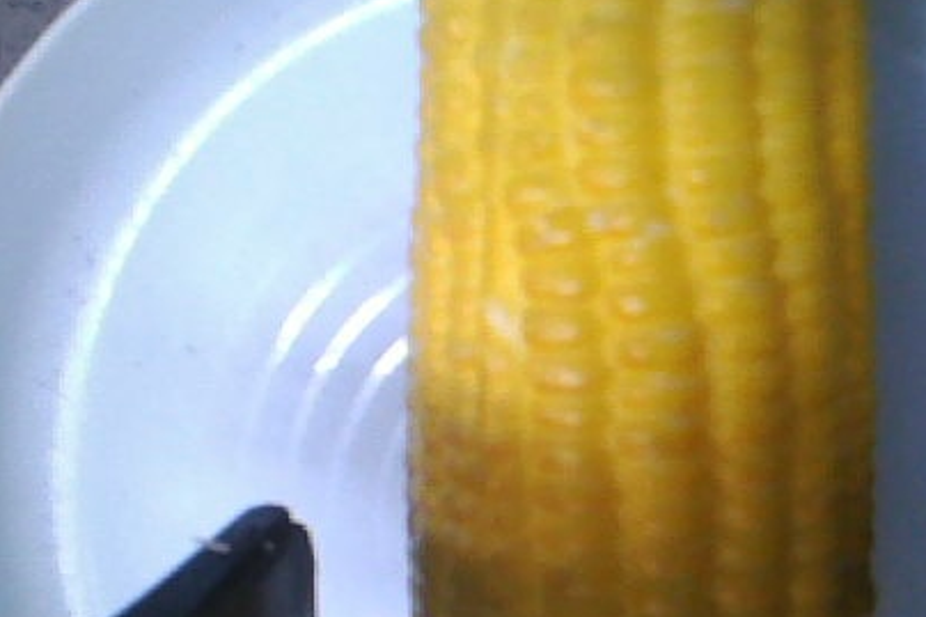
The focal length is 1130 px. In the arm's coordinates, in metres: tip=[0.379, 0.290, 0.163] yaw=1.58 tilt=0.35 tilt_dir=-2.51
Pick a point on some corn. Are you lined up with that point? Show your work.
Corn: at (642, 342)
Spot straight below the gripper: (640, 581)
Offset right in the image ≈ 0.005 m
Offset up in the image ≈ 0.028 m
Image right, in the arm's axes = (cos(yaw), sin(yaw)) = (cos(1.58), sin(1.58)) = (-0.009, 1.000)
Image up, in the arm's axes = (-sin(yaw), cos(yaw)) = (-1.000, -0.009)
Move = offset right * image right + offset up * image up = 0.005 * (-0.009, 1.000) + 0.028 * (-1.000, -0.009) = (-0.028, 0.005) m
New position = tip + move = (0.379, 0.290) + (-0.028, 0.005) = (0.351, 0.295) m
Distance to move = sqrt((-0.028)^2 + 0.005^2) = 0.028 m
Lined up (within 0.02 m)? 0.028 >= 0.02, so no
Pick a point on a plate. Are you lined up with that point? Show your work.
Plate: at (152, 315)
Spot straight below the gripper: (640, 581)
Offset right in the image ≈ -0.075 m
Offset up in the image ≈ 0.025 m
Image right, in the arm's axes = (cos(yaw), sin(yaw)) = (cos(1.58), sin(1.58)) = (-0.009, 1.000)
Image up, in the arm's axes = (-sin(yaw), cos(yaw)) = (-1.000, -0.009)
Move = offset right * image right + offset up * image up = -0.075 * (-0.009, 1.000) + 0.025 * (-1.000, -0.009) = (-0.024, -0.075) m
New position = tip + move = (0.379, 0.290) + (-0.024, -0.075) = (0.355, 0.215) m
Distance to move = sqrt((-0.024)^2 + (-0.075)^2) = 0.079 m
Lined up (within 0.02 m)? 0.079 >= 0.02, so no
